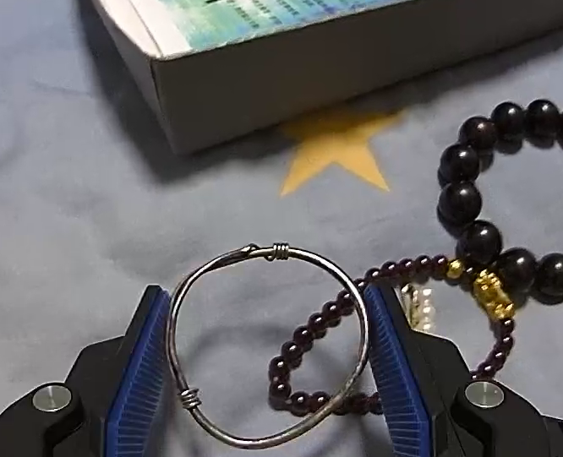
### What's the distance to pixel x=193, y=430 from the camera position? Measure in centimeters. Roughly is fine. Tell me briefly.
13 cm from the camera.

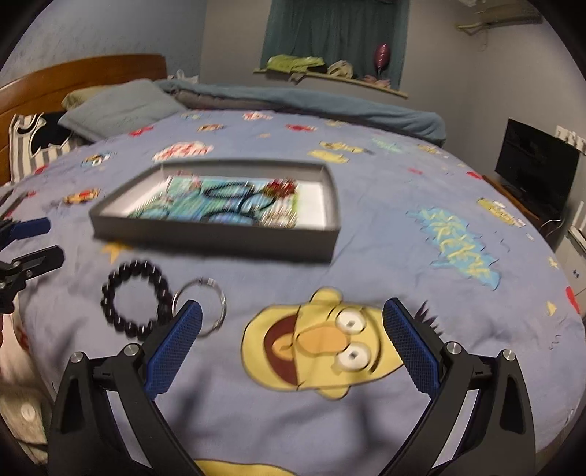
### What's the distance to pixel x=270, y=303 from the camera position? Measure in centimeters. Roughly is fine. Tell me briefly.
17 cm from the camera.

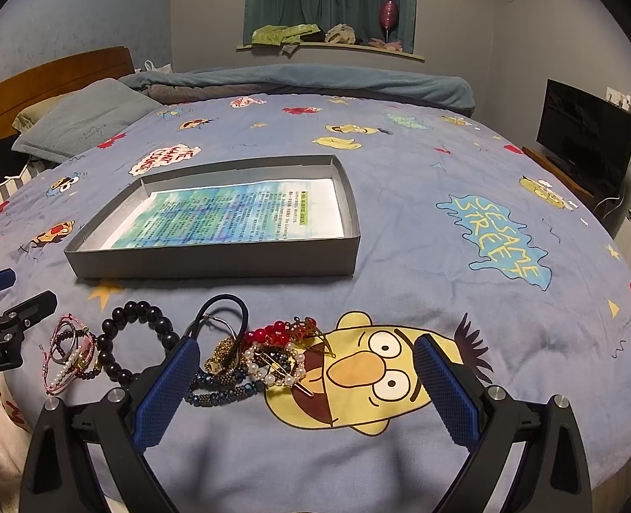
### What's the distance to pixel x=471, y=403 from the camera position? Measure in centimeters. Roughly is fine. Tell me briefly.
6 cm from the camera.

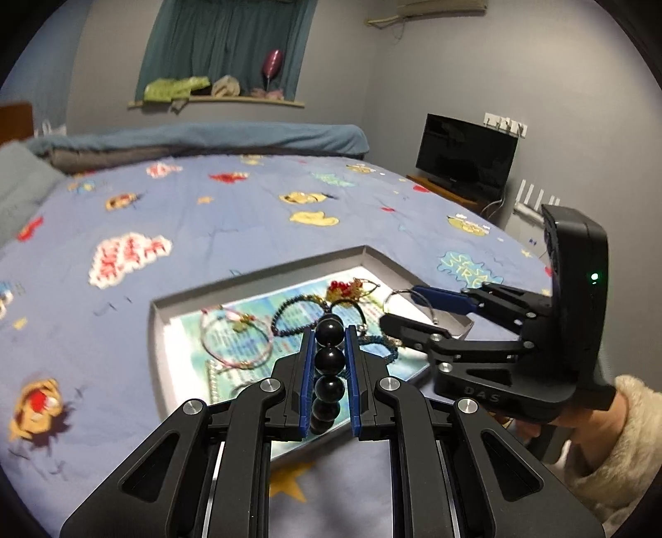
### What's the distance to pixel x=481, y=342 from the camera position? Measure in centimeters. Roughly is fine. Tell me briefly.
13 cm from the camera.

